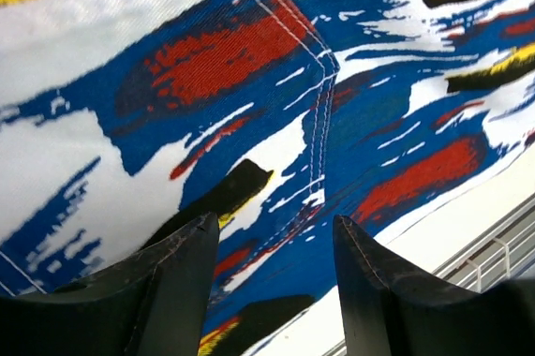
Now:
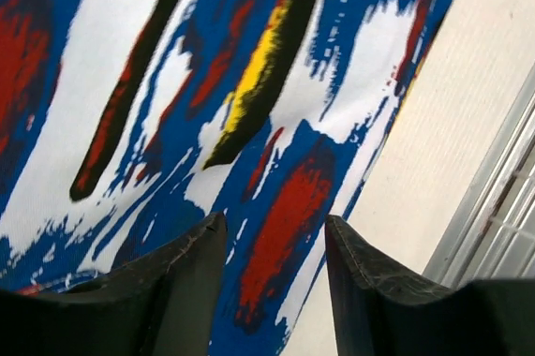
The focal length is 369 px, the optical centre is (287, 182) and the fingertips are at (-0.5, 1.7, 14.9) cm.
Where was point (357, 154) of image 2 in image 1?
[497, 162]
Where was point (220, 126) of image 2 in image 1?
[495, 62]
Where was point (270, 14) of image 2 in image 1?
out of view
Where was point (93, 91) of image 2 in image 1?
out of view
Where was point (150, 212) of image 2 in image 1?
[396, 69]
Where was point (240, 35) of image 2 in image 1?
out of view
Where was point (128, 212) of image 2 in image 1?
[398, 52]
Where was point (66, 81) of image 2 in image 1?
out of view
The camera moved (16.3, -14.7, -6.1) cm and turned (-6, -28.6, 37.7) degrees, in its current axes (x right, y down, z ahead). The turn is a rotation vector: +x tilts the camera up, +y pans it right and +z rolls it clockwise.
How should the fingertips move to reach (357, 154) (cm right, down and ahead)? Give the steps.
Match in image 1: (497, 162)
Lens distortion: small
Corrected for the turn = (497, 162) rotated by (6, 28.6, -37.7) degrees = (749, -187)
Disparity in x = 749 − 357 = 392 px
Pixels from centre = 749 − 287 = 462 px
Depth = (focal length × move right − pixels from centre × move ahead) ÷ disparity = (369 × 16.3 − 462 × (-6.1)) ÷ 392 = (6014.7 − (-2818.2)) ÷ 392 = 8832.9 ÷ 392 = 22.5 cm
Right of the camera = (x − centre x) × depth ÷ focal length = (357 − 287) × 22.5 ÷ 369 = 4.3 cm
Down from the camera = (y − centre y) × depth ÷ focal length = (154 − 182) × 22.5 ÷ 369 = -1.7 cm
From the fingertips = (right, down, depth) − fingertips = (4.3, -1.7, 22.5) − (-0.5, 1.7, 14.9) = (4.8, -3.4, 7.6) cm
Between the fingers? no
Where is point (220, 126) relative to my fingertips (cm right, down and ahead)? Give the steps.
Match in image 1: (495, 62)
Lens distortion: small
Corrected for the turn = (495, 62) rotated by (6, 28.6, -37.7) degrees = (636, -299)
Disparity in y = -299 − 126 = -425 px
Pixels from centre = -299 − 182 = -481 px
Depth = (focal length × move down − pixels from centre × move ahead) ÷ disparity = (369 × (-14.7) − (-481) × (-6.1)) ÷ (-425) = (-5424.3 − 2934.1) ÷ (-425) = -8358.4 ÷ (-425) = 19.7 cm
Right of the camera = (x − centre x) × depth ÷ focal length = (220 − 287) × 19.7 ÷ 369 = -3.6 cm
Down from the camera = (y − centre y) × depth ÷ focal length = (126 − 182) × 19.7 ÷ 369 = -3.0 cm
From the fingertips = (right, down, depth) − fingertips = (-3.6, -3.0, 19.7) − (-0.5, 1.7, 14.9) = (-3.1, -4.7, 4.8) cm
Between the fingers? no
